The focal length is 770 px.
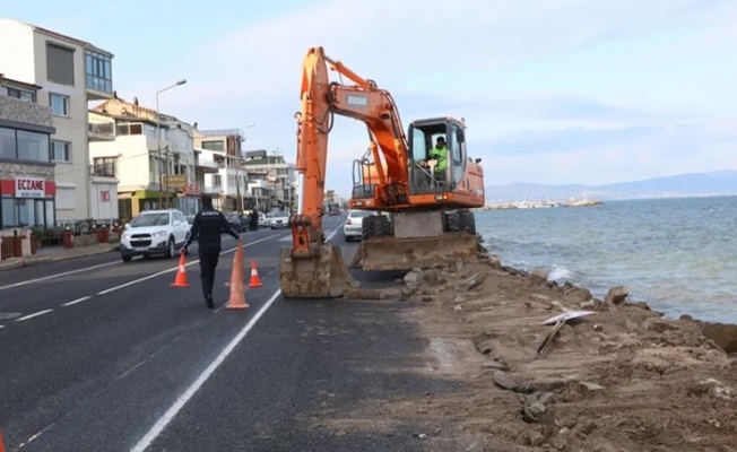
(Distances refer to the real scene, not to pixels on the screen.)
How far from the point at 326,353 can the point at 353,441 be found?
358 cm

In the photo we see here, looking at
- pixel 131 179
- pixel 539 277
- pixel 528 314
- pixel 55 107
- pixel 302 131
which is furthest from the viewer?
pixel 131 179

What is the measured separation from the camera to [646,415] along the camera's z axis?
6.27m

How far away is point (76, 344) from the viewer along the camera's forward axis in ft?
34.2

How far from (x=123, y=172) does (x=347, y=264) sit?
5162 centimetres

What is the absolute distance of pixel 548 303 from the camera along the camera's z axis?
512 inches

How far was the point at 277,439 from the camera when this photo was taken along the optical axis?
20.0ft

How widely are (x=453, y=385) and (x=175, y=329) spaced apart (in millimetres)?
5232

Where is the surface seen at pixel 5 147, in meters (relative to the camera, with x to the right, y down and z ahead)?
(-18.27, -3.95, 38.72)

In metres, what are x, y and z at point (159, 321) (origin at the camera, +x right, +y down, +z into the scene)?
(-3.34, 1.53, 12.32)

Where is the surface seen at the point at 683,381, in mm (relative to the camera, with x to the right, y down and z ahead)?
(2937, 1450, 7188)

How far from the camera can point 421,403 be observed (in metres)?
7.10

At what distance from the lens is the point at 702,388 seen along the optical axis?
6.87 m

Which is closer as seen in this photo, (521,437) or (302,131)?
(521,437)

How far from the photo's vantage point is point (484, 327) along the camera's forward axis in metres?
11.5

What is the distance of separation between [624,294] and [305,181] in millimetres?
6760

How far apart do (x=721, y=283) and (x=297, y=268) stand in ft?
52.5

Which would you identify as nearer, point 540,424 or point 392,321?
point 540,424

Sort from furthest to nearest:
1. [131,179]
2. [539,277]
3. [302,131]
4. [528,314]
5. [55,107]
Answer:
1. [131,179]
2. [55,107]
3. [539,277]
4. [302,131]
5. [528,314]

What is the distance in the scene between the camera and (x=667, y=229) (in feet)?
206

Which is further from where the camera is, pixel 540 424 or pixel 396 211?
pixel 396 211

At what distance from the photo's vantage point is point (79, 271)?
78.7 feet

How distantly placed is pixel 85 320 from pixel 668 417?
9.61 metres
